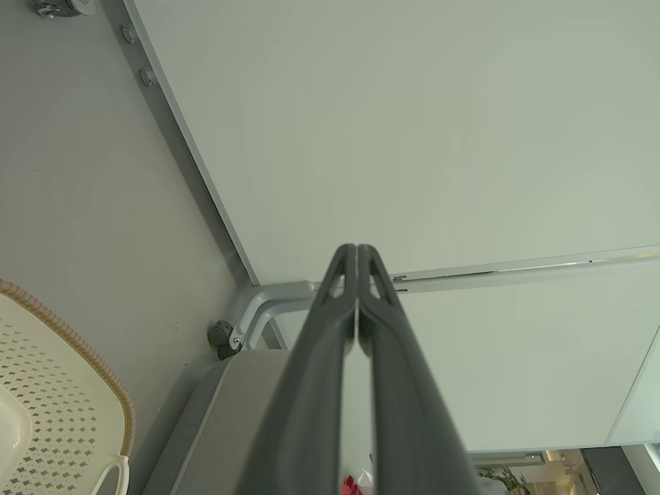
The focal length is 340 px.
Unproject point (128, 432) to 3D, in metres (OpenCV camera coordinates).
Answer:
(-0.255, 0.235, 0.435)

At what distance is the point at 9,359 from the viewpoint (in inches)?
15.35

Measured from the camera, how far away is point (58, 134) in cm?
54.6

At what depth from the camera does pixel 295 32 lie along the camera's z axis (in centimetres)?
60.6

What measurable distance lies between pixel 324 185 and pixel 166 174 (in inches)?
14.27

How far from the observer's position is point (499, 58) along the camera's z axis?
58.2cm

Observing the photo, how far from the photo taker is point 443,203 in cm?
77.1

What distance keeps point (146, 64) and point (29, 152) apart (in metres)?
0.329

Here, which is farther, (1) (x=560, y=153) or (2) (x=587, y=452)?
(2) (x=587, y=452)

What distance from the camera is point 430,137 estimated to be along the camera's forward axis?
0.686 m

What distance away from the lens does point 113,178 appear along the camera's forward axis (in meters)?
0.645

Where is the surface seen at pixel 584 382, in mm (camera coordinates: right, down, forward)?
(852, 455, 1074)

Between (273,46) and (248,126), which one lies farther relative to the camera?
(248,126)

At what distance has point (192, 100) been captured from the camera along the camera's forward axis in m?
0.707

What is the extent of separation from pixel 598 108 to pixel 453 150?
28.1 cm

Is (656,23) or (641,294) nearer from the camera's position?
(656,23)

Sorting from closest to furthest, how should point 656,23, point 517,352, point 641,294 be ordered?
1. point 656,23
2. point 641,294
3. point 517,352

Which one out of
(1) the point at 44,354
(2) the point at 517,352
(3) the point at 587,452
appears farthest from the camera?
(3) the point at 587,452

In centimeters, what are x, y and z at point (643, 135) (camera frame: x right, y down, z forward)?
(63.3, -22.6, 62.2)

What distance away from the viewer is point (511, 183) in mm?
721

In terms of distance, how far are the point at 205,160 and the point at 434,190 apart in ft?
1.746

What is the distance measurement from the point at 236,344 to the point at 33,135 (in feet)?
1.959

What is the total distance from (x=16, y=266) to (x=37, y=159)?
0.541 ft
